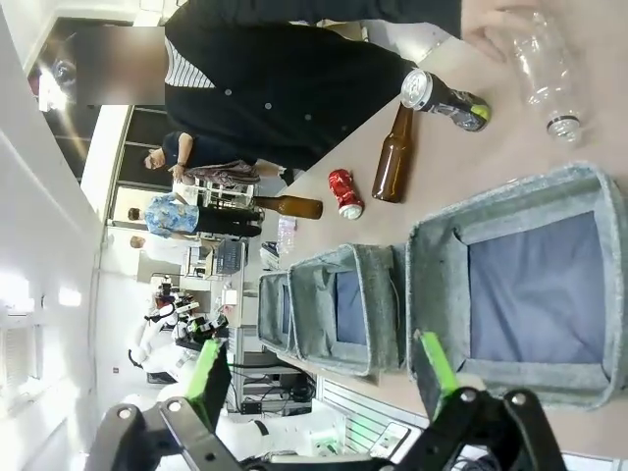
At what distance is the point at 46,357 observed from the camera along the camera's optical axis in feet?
8.894

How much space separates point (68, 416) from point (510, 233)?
4.567 metres

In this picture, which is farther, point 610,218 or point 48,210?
point 48,210

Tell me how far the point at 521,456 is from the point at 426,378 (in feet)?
0.171

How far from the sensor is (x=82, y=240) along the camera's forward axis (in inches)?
156.22

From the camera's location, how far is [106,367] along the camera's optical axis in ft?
14.795

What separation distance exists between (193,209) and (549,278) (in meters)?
4.248

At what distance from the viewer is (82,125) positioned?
457.1 cm

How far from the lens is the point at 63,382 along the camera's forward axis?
3.075 m

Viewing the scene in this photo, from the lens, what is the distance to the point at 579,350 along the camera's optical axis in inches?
11.46

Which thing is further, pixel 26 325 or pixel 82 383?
pixel 82 383

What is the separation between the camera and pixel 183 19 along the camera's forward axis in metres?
0.632

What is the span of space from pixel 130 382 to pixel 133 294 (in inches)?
53.83

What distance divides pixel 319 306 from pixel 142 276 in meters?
5.026

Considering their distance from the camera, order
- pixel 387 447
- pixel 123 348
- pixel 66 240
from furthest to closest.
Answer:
pixel 123 348, pixel 66 240, pixel 387 447

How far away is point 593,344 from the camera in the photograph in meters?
0.276

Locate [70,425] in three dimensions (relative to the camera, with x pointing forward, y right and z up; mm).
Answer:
(3068, -2881, -2148)

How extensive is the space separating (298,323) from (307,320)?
0.024 m

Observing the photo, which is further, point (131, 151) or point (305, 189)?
point (131, 151)

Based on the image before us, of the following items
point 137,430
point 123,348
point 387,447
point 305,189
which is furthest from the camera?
point 123,348

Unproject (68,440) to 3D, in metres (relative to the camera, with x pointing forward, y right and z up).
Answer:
(2.920, -2.845, -2.273)

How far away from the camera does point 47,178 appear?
8.879 feet

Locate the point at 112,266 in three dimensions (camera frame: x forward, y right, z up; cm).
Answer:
(488.1, -313.7, -35.9)
